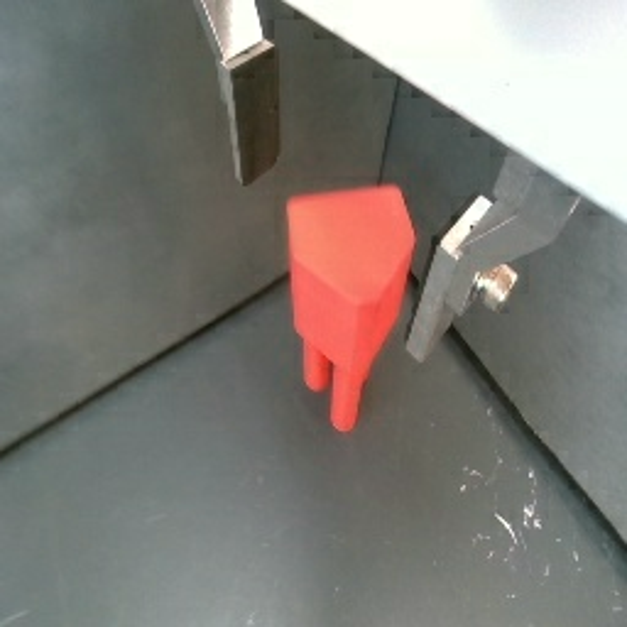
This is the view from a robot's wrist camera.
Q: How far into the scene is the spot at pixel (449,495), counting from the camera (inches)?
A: Approximately 8.4 inches.
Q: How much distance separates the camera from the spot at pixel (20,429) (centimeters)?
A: Approximately 22.3 centimeters.
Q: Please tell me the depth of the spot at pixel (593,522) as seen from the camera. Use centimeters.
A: Approximately 20.6 centimeters.
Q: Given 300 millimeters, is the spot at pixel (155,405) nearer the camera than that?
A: Yes.
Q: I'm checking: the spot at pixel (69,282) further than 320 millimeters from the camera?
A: No.
